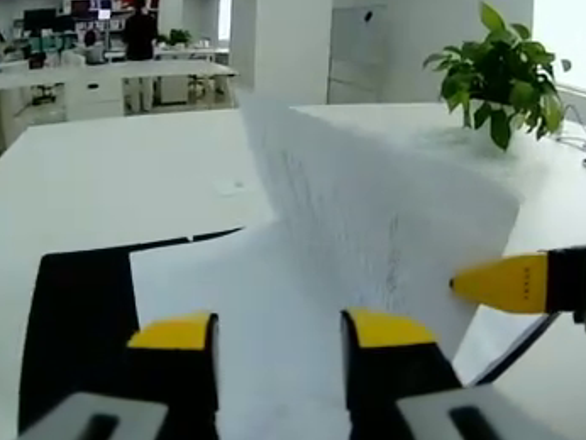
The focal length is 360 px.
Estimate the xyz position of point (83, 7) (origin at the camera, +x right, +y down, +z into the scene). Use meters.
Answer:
(-2.854, -2.729, 3.554)

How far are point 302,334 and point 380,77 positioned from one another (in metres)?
3.424

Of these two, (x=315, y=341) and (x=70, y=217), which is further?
(x=70, y=217)

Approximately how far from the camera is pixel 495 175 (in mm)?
670

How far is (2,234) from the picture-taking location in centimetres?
36.3

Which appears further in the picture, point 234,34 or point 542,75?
point 234,34

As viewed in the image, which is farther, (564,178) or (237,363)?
(564,178)

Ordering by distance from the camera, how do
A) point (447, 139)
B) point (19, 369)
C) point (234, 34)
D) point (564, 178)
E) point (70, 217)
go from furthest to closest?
point (234, 34)
point (447, 139)
point (564, 178)
point (70, 217)
point (19, 369)

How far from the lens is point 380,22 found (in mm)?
2866

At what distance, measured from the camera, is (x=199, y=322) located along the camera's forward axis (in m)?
0.104

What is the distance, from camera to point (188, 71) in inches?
90.23

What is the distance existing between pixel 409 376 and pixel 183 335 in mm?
59

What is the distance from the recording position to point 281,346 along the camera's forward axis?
280 mm

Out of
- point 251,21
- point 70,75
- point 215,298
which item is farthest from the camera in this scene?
point 251,21

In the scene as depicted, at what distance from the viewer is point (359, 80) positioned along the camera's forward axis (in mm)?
3491

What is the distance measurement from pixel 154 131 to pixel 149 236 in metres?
0.506

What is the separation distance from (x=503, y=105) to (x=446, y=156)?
0.684 feet

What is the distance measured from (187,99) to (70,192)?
4553 millimetres

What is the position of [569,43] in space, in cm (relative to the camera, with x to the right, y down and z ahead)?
(189.4, -105.3, 162.8)

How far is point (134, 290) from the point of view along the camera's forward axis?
32.7cm

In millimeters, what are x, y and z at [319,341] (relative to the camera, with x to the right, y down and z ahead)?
(22, 102, 285)

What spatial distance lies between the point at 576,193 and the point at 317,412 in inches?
27.95

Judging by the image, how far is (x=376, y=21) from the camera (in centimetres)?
289.8
